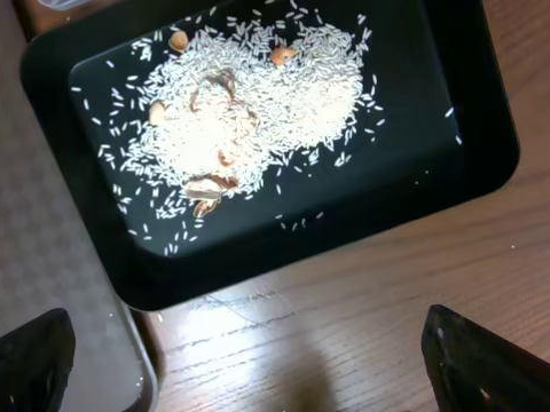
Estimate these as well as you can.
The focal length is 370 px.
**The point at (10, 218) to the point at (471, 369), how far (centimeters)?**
The 3D distance between the point at (10, 218) and the point at (471, 369) comes to 29.7 centimeters.

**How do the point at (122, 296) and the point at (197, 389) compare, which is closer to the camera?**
Looking at the point at (122, 296) and the point at (197, 389), what sits nearer the lens is the point at (122, 296).

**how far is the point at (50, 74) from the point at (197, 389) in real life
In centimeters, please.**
distance from the point at (197, 389) to the point at (50, 74) is roughly 25.9 centimeters

